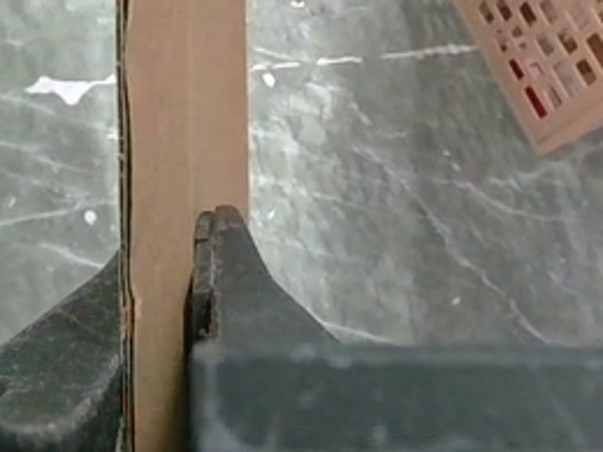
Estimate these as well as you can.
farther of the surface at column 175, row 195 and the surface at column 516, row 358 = the surface at column 175, row 195
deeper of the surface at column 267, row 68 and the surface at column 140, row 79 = the surface at column 267, row 68
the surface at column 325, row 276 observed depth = 22.0 inches
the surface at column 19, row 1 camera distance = 21.9 inches
